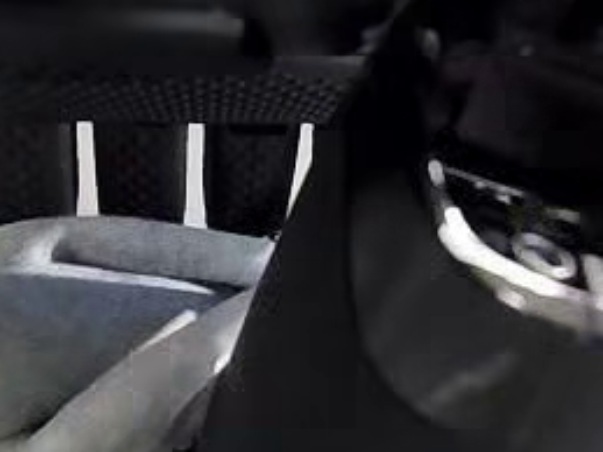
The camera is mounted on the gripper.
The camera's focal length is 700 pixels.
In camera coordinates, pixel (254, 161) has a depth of 10.1 centimeters.
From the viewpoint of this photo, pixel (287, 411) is 7.9 centimeters away.
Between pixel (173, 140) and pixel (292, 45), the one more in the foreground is pixel (292, 45).
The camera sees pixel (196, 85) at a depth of 7.6 centimeters.
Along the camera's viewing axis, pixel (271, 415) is 8.0 centimeters out.
